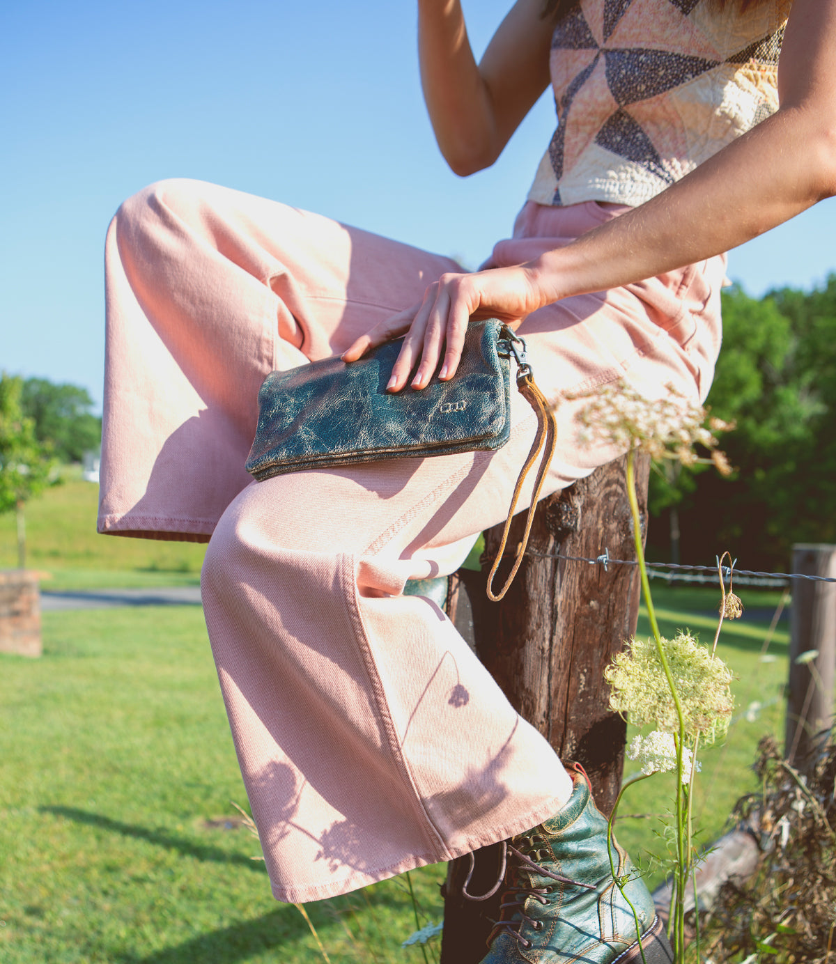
Query: length the leather strap loop please
(in mm)
Result: Measured along its longest side, the leather strap loop is about 163 millimeters.
Query: Determine the physical width of the pink wide-leg pants. (in mm)
Result: The pink wide-leg pants is roughly 447 millimeters across.
Query: will need to grip the teal leather clutch at [405, 417], how wide is it
(in mm)
Result: The teal leather clutch at [405, 417] measures 196 millimeters across.
Query: How far apart are the leather strap loop at [537, 447] and the pink wide-leg pants at [349, 537] in real space, point to point? (in mm)
Result: The Euclidean distance from the leather strap loop at [537, 447] to the pink wide-leg pants at [349, 537] measures 146 millimeters.
